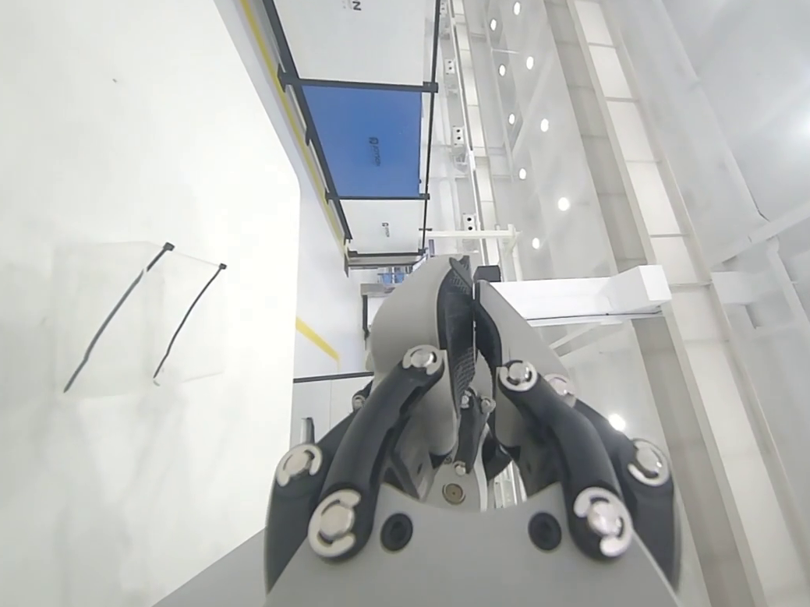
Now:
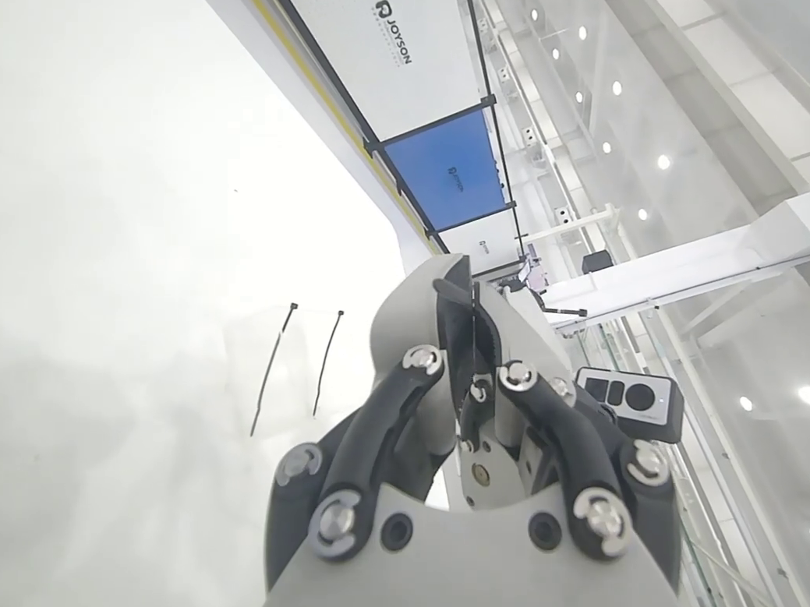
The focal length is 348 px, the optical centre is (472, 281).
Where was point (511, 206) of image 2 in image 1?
[424, 197]
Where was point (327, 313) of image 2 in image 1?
[204, 263]
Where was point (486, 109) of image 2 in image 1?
[426, 94]
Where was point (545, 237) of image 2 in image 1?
[447, 237]
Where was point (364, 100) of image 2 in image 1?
[294, 27]
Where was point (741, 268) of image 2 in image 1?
[596, 311]
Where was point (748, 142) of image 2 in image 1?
[626, 211]
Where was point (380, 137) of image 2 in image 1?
[301, 73]
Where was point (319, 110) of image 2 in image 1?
[234, 13]
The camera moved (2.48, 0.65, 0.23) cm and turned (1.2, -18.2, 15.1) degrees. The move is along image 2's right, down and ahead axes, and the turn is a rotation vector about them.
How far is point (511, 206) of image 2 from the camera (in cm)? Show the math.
In image 1: (424, 197)
Lens distortion: small
Without the rotation = (424, 197) rotated by (-1.2, 18.2, -15.1) degrees = (515, 206)
Shift in x = 515 - 511 = 4 px, too small to triangulate
Depth ≈ 360.4 cm
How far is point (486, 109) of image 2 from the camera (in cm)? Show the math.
In image 1: (426, 94)
Lens distortion: small
Without the rotation = (426, 94) rotated by (-1.2, 18.2, -15.1) degrees = (491, 109)
Shift in x = 491 - 486 = 5 px, too small to triangulate
Depth ≈ 263.1 cm
